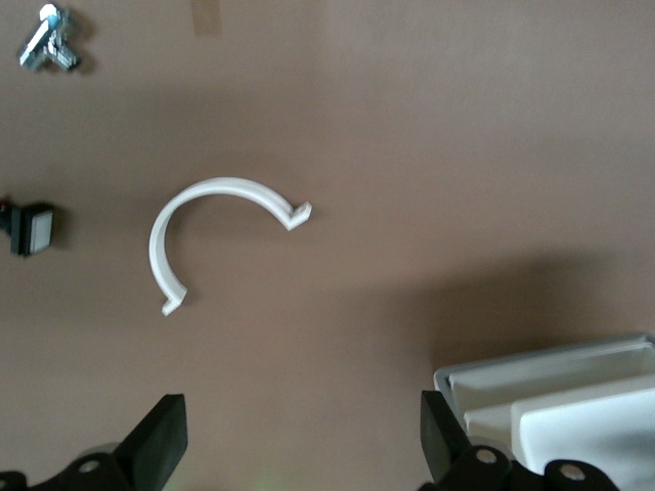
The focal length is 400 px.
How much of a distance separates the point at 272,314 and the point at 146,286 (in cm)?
14.5

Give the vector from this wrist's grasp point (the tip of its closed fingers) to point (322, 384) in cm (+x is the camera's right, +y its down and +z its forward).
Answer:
(0.0, 11.2, 35.0)

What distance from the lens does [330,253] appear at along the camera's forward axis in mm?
437

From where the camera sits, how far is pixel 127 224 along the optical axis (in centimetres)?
41.3

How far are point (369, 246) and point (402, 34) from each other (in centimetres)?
20.7

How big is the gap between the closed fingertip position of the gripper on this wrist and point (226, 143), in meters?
0.29

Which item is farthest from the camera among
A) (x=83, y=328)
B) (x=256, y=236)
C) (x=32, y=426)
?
(x=32, y=426)

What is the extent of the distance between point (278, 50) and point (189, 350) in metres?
0.35

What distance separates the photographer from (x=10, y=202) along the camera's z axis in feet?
1.30

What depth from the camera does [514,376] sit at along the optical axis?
1.608 feet

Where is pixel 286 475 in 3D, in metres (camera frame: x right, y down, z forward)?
(-0.066, 0.334, 0.584)

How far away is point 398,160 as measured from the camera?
39.8 centimetres

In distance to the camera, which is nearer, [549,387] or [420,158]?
[420,158]

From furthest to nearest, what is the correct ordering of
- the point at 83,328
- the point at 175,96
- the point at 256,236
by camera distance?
the point at 83,328 > the point at 256,236 > the point at 175,96

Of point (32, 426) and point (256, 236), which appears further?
point (32, 426)

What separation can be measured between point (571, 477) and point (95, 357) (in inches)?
20.69

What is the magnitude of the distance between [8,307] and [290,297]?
1.049 ft

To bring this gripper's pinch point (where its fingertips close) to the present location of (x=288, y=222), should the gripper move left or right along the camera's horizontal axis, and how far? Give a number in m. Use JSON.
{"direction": "left", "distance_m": 0.032}

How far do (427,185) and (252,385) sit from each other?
0.33 m

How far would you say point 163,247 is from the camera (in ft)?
1.38

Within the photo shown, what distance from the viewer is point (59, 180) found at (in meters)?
0.39

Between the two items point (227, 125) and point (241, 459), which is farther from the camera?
point (241, 459)

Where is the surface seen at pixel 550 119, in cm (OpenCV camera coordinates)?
(21.6, -12.9, 38.7)

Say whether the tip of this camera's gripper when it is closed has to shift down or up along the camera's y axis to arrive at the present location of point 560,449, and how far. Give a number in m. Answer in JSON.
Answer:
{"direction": "down", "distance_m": 0.131}

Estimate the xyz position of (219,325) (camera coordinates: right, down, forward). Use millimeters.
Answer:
(-132, 90, 470)

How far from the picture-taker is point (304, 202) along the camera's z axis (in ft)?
1.35

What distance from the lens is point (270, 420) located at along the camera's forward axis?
0.54 meters
